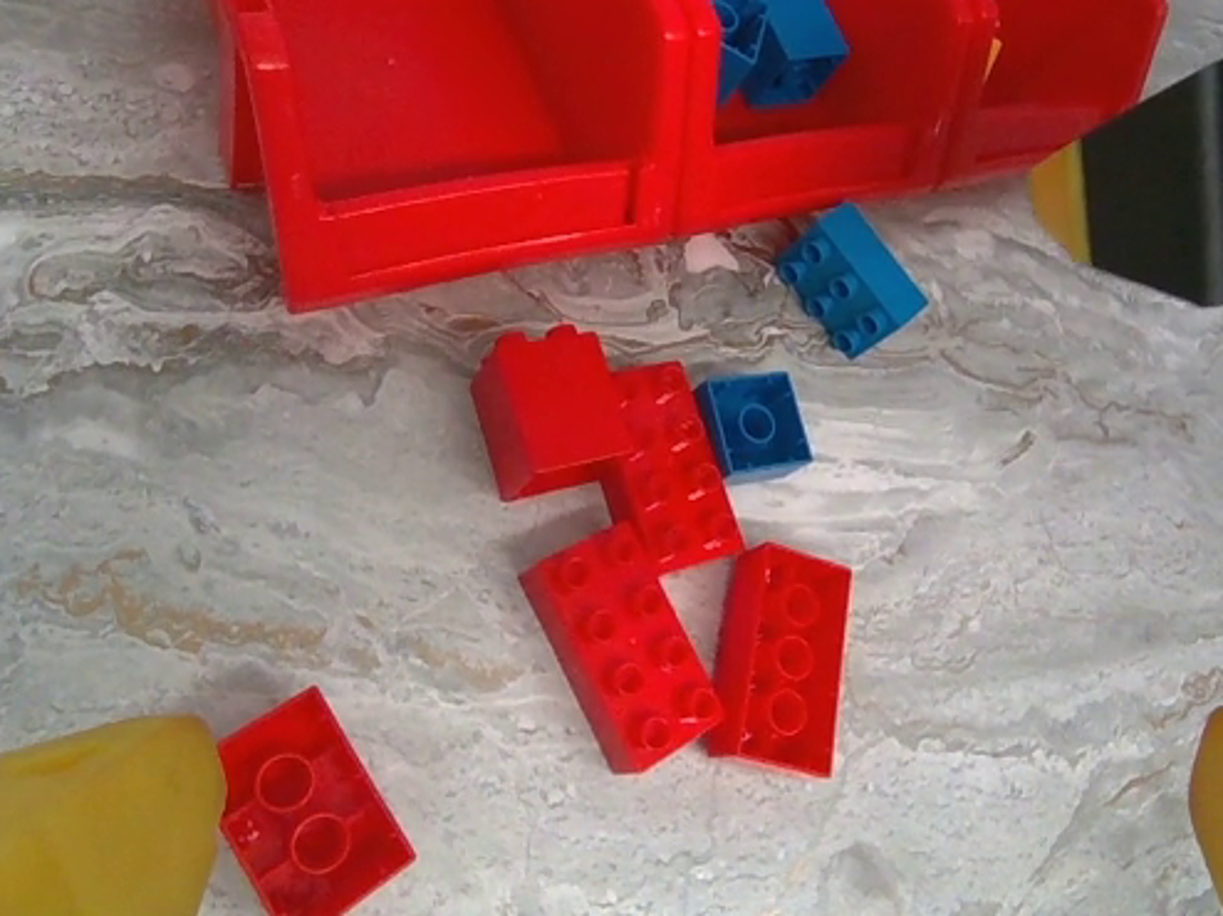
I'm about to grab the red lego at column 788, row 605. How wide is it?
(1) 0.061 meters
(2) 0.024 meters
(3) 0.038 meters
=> (3)
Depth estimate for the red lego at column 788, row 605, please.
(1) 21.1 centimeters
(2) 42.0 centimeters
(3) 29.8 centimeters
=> (3)
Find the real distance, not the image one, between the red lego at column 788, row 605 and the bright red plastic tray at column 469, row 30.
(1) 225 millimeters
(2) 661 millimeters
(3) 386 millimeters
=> (1)
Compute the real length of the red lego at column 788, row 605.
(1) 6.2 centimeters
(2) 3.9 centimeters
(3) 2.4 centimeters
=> (1)
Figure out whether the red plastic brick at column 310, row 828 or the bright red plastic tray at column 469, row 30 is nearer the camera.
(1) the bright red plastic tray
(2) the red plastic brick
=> (2)
